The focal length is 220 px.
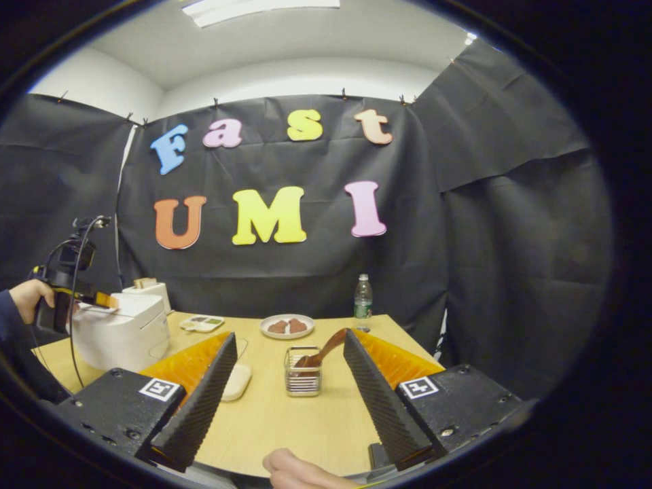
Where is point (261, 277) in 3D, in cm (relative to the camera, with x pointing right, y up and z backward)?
(-28.9, -17.1, -95.1)

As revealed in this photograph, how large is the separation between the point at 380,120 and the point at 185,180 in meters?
1.121

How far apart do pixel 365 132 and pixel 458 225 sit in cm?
71.3

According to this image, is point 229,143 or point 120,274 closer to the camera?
point 120,274

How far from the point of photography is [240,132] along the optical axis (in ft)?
3.177

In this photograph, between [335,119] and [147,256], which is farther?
[335,119]

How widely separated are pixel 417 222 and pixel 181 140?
1305 millimetres

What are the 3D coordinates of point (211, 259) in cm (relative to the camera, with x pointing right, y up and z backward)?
(-52.8, -8.0, -91.0)

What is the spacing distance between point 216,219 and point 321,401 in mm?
936

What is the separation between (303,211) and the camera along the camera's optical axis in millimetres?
992

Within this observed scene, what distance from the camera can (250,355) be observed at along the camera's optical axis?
0.513m

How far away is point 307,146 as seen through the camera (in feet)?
3.304

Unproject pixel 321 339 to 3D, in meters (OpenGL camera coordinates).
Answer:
(-0.004, -0.349, -0.652)

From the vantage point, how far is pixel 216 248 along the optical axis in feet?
3.025

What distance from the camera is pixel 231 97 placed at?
38.69 inches

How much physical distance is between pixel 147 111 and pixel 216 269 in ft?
3.937

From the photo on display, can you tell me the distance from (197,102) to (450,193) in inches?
60.32

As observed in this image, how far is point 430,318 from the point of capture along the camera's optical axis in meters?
0.980

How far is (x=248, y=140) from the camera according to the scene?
98.2 cm

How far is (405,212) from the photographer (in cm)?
99.9
